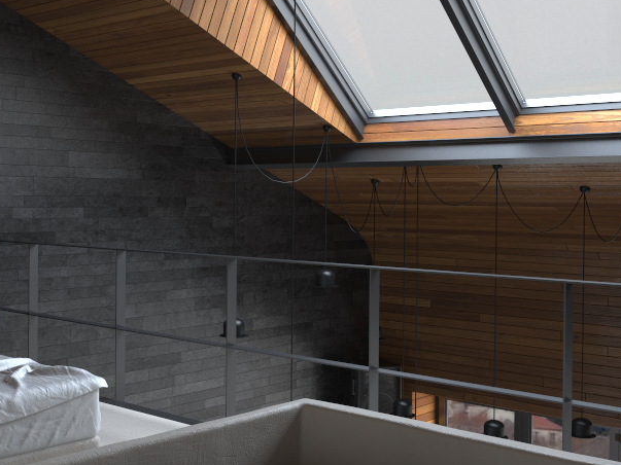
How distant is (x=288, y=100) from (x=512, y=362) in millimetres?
3710

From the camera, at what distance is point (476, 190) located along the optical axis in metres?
7.63

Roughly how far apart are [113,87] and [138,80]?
20 cm

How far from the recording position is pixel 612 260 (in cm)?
813

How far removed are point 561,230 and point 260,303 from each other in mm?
2759

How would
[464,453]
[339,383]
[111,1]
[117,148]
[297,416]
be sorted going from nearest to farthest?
[464,453]
[297,416]
[111,1]
[117,148]
[339,383]

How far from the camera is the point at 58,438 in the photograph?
286 cm

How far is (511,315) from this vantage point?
8.87 m

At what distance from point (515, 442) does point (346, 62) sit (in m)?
4.82

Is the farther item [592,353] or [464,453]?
[592,353]

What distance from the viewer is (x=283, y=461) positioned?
9.24ft

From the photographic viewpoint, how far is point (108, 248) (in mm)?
5481

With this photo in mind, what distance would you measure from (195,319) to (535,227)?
309 centimetres

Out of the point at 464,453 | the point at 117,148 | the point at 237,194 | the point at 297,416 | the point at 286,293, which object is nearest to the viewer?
the point at 464,453

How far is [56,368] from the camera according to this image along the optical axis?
3.00 metres

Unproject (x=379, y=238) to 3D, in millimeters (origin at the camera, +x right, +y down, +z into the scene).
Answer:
(712, 57, 9551)

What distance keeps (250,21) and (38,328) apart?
107 inches

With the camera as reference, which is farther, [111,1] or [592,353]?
[592,353]

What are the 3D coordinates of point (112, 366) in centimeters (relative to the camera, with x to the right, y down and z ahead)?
(-156, 106, 716)

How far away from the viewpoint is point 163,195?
24.6 feet

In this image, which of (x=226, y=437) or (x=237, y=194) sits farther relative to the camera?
(x=237, y=194)

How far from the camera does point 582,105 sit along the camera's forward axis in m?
6.17

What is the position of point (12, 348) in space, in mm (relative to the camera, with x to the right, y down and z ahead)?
(-2131, 831, 6455)
